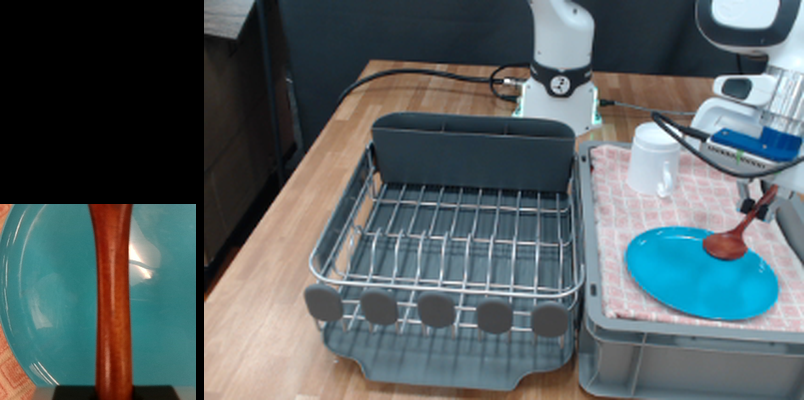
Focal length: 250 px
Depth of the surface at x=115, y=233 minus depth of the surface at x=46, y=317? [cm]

Around -5.8 cm, I think.

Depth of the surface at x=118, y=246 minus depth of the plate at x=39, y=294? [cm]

Around -5.8 cm, I think.

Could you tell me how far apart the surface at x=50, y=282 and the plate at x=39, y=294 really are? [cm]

My estimate is 0.9 cm.

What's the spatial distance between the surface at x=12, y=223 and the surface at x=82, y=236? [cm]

About 4.1 cm, straight-line.

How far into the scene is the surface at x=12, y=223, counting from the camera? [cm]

Roughly 14.5 cm from the viewpoint.

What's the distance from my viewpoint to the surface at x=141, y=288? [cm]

14.7 cm.

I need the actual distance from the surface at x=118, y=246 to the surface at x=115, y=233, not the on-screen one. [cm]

Roughly 0.4 cm in a straight line.

